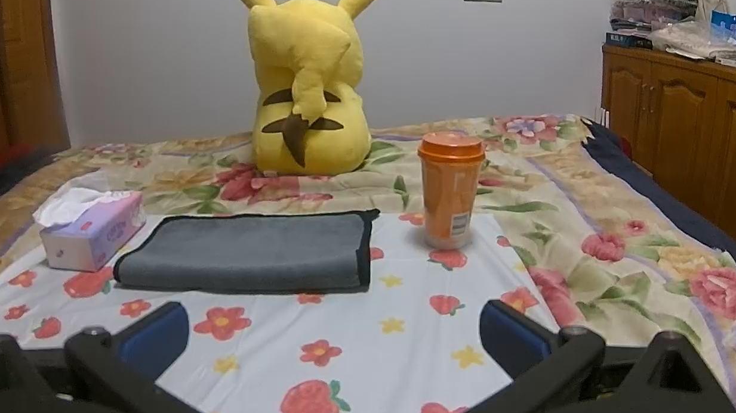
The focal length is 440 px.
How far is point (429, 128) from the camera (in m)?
1.098
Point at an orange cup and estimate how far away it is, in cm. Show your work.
Location: (452, 158)
Edges: (423, 190), (476, 190)
Size in the image = 476 - 423 = 53 px
Actual size: about 6.4 cm
Depth = focal length * actual size / size in the image = 440 * 6.4 / 53 = 53.1 cm
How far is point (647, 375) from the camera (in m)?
0.063
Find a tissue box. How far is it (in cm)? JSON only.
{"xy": [83, 244], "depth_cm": 49.7}
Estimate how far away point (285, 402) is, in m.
0.321
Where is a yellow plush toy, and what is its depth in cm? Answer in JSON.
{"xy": [305, 44], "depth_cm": 76.5}
